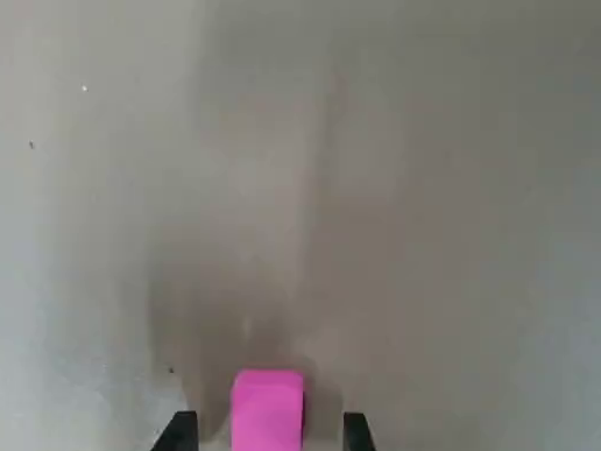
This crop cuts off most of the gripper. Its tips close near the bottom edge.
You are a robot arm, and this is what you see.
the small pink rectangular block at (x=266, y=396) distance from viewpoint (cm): 15
